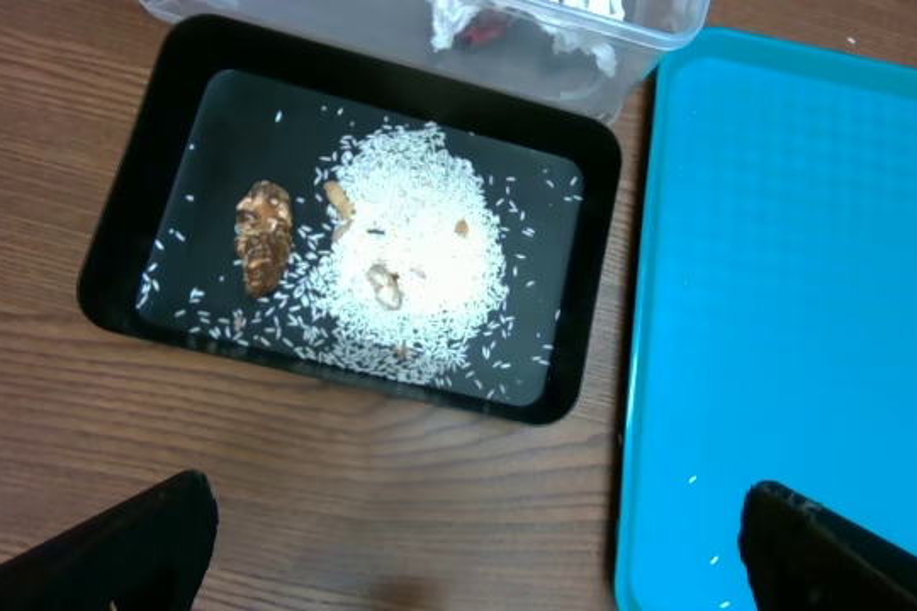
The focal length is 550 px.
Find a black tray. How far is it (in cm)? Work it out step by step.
Pixel: (213, 44)
Edge pixels: (122, 164), (598, 274)
Span in the image = √((598 − 122)² + (274 − 164)²) = 489 px
Physical span ≈ 27.3 cm
Distance from the camera = focal length × physical span / span in the image = 550 × 27.3 / 489 = 30.7 cm
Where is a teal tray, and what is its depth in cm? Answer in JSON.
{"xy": [821, 358], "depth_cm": 36.9}
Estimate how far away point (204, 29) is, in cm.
31.1
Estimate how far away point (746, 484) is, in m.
0.349
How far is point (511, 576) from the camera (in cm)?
32.5
